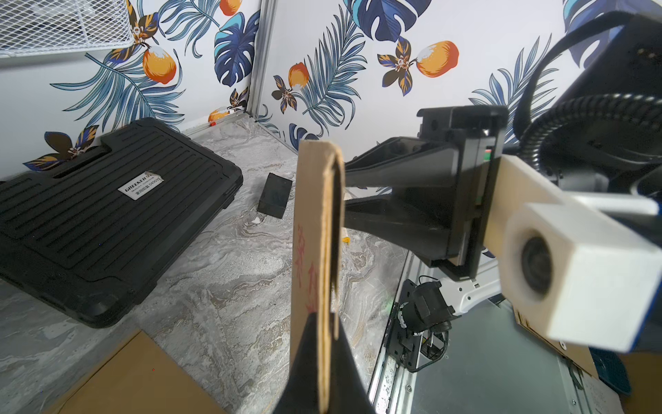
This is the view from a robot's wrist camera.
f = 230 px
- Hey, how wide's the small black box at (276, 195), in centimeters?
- It measures about 7.1 cm.
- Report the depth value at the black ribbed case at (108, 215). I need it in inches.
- It's roughly 15.6 in from the lens.
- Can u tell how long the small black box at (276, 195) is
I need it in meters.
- I'd guess 0.112 m.
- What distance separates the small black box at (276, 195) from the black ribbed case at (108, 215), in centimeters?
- Approximately 32.9 cm.
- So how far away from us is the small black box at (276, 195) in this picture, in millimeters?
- Its depth is about 620 mm.
